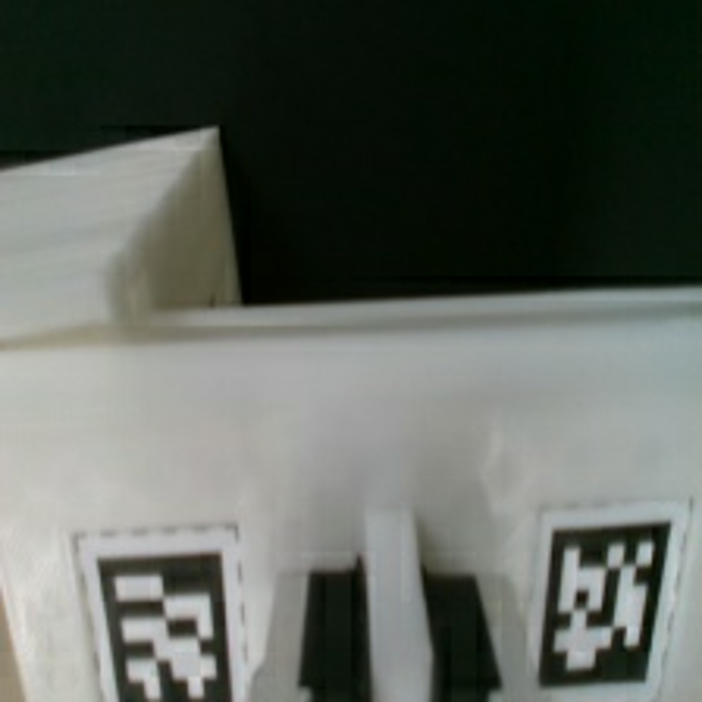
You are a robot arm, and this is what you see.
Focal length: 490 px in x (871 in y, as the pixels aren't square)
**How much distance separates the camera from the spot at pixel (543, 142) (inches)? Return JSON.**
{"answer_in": 5.0}

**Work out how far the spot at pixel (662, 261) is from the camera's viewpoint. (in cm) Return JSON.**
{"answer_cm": 13.3}

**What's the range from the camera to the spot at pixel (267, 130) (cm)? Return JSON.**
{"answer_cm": 12.7}

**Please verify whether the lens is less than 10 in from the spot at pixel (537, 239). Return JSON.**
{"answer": true}

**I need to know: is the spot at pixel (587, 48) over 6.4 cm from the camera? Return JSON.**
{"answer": true}

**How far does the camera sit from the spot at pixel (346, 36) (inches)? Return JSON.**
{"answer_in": 4.8}

